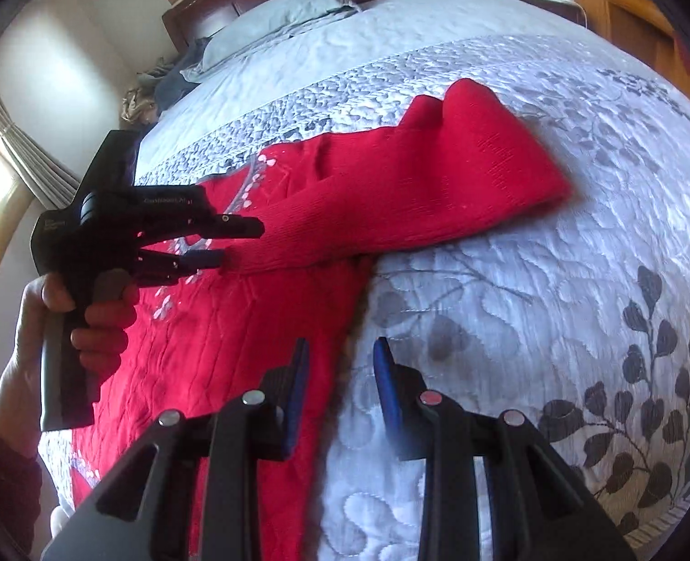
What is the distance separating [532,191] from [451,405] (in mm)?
126

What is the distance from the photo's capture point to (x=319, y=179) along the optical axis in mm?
250

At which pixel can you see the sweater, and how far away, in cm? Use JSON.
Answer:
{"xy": [230, 344], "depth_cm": 19.1}

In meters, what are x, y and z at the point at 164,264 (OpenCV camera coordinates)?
(-0.151, -0.013, 0.199)

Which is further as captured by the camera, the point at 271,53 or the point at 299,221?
the point at 271,53

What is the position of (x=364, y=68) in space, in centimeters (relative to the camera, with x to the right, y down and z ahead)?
(3.6, -36.1, 37.5)

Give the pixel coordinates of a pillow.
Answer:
[275, 20]

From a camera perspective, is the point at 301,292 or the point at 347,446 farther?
the point at 301,292

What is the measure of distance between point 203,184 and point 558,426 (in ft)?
1.509

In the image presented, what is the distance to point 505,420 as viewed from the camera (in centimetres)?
6.5

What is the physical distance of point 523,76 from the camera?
212mm

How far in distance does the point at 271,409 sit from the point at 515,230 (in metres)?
0.159

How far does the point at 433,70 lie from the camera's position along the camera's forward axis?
28.7cm

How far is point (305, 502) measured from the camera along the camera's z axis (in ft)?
0.376

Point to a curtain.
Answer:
(29, 152)

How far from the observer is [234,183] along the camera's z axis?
0.331m

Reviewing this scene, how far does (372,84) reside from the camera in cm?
32.9

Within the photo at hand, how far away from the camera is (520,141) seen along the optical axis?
0.426 feet

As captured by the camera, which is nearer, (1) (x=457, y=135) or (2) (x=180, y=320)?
(1) (x=457, y=135)

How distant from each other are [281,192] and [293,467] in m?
0.244

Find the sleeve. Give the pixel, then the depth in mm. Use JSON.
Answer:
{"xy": [408, 193], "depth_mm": 162}
